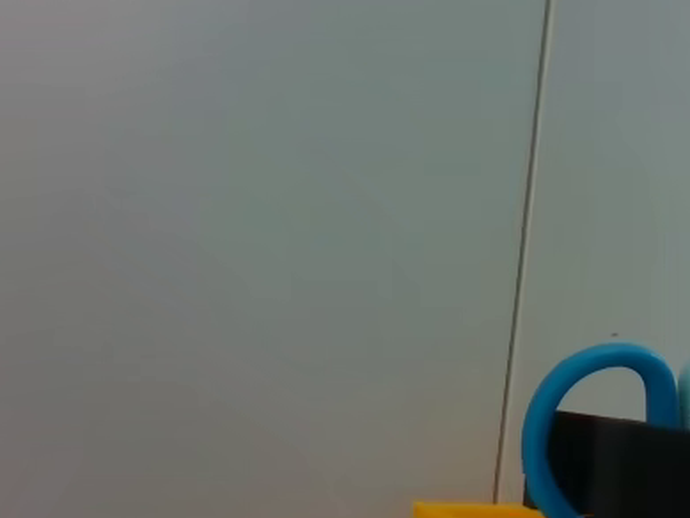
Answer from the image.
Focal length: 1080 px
| distance from the spot at pixel (531, 57) to the spot at pixel (305, 27) (centimetres) | 14.0 |
| far object the spot at pixel (305, 27) vs the spot at pixel (529, 359) | spot at pixel (529, 359) |
| estimated depth of the spot at pixel (34, 423) (centimetres) | 43.7 |
| the spot at pixel (435, 437) camera range (centimetres) | 54.4 |
| the spot at pixel (531, 57) camera distance (centimetres) | 57.2 |
| the spot at pixel (13, 137) distance from lens (centimetres) | 42.9 |
